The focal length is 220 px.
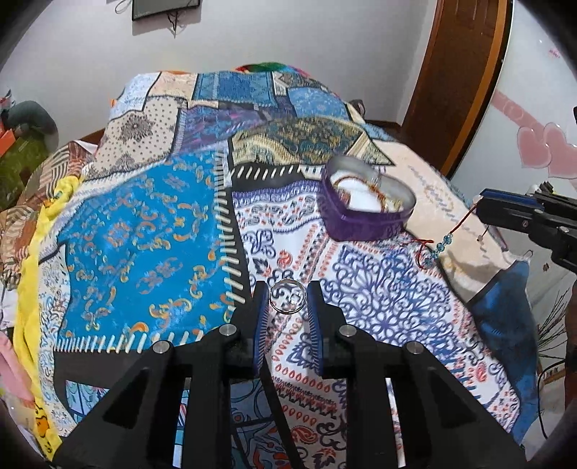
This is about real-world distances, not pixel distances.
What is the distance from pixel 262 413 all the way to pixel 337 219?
15.4 centimetres

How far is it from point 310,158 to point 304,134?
5.3 centimetres

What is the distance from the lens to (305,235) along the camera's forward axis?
0.647 ft

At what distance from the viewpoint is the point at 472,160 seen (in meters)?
0.860

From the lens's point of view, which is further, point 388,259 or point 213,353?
point 388,259

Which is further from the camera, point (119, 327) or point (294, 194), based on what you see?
point (294, 194)

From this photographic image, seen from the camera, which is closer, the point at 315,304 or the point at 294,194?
the point at 315,304

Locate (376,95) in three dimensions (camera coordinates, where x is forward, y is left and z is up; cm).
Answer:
(162.8, -79.2, 124.4)

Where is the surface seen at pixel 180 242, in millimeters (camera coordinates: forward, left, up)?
(178, 95, -9)

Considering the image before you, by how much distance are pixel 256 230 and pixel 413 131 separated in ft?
7.336

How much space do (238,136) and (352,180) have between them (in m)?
0.194

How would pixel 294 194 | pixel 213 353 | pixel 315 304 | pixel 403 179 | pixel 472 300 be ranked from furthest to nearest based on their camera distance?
1. pixel 403 179
2. pixel 294 194
3. pixel 472 300
4. pixel 315 304
5. pixel 213 353

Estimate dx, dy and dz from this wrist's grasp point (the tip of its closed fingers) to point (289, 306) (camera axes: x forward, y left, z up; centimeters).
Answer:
(2.9, 0.0, -2.1)

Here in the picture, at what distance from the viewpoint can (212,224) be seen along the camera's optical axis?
0.196m

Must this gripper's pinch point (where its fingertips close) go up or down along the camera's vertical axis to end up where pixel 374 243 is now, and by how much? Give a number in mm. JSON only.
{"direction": "up", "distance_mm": 25}

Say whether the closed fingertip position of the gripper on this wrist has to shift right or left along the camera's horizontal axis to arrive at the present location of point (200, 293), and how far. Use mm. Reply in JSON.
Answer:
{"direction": "left", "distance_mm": 61}

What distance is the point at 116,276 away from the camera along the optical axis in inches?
5.50

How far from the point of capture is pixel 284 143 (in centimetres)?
27.0

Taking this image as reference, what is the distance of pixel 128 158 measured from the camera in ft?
1.169

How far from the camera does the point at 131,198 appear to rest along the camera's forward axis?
8.08 inches

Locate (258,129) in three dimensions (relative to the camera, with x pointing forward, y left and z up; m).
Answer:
(0.292, 0.044, 0.147)

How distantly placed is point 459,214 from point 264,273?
27.9 cm

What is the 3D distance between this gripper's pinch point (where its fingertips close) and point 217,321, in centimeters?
5.4

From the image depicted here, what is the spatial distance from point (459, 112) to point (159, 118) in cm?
197.8

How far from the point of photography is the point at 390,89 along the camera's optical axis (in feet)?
5.240

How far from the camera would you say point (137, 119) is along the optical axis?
1.303 feet

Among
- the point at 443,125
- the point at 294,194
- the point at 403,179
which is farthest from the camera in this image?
the point at 443,125
